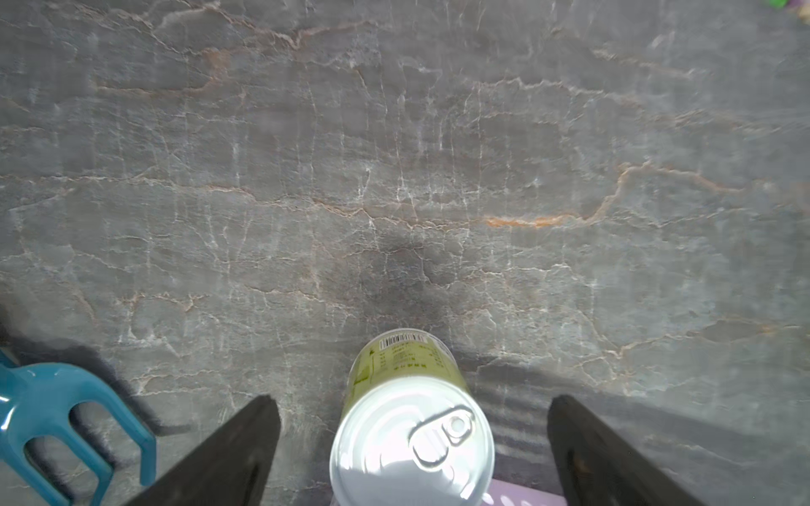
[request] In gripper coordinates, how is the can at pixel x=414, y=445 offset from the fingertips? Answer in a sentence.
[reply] That's 0.3 cm to the right, 4.5 cm down and 1.6 cm forward.
